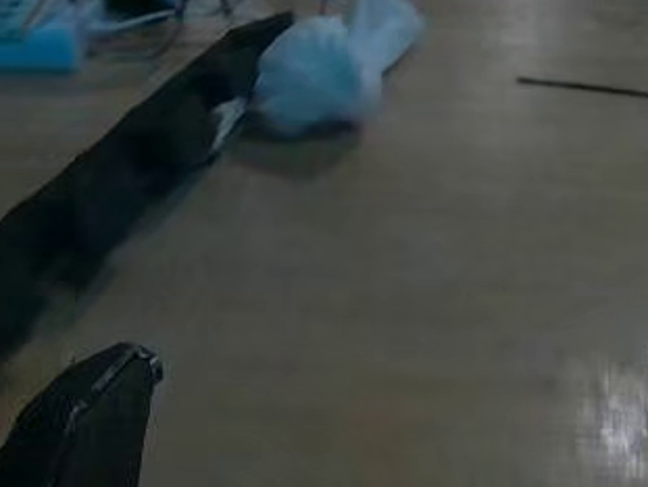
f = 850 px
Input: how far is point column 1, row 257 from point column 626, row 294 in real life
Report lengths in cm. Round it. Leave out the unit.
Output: 20
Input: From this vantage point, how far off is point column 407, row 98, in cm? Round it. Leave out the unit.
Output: 40
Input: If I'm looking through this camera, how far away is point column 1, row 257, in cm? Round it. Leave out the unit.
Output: 26
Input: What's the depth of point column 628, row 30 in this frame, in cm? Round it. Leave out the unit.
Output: 47
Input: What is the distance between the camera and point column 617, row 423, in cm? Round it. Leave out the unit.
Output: 23
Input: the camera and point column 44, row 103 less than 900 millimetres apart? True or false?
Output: True.
